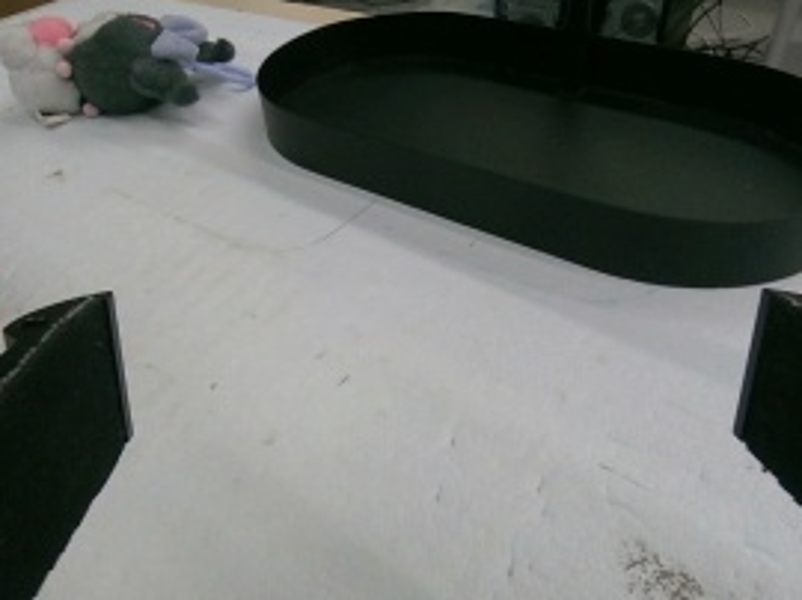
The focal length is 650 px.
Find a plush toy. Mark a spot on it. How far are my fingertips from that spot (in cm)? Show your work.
Where the fingertips would meet: pixel (412, 328), depth ≈ 11.2 cm
Plush toy: pixel (31, 43), depth ≈ 38.0 cm
Ahead = object depth − fingertip depth = 38.0 − 11.2 = 26.8 cm
Right of the fingertips ≈ -20.4 cm
Down from the fingertips ≈ -15.3 cm
Straight-line distance = √(ahead² + right² + down²) = √(26.8² + (-20.4)² + (-15.3)²) = 37.0 cm
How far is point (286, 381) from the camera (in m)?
0.22
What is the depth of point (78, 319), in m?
0.08
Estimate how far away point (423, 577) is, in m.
0.16
